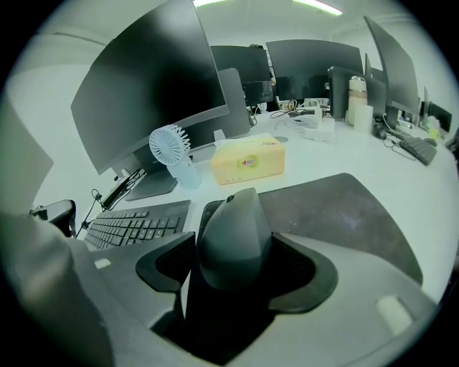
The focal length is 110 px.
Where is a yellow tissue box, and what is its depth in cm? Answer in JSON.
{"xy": [246, 160], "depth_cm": 16.7}
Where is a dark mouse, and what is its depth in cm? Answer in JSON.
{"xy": [234, 246], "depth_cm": 7.7}
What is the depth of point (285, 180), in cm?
16.7
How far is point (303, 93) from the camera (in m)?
0.427
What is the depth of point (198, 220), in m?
0.150
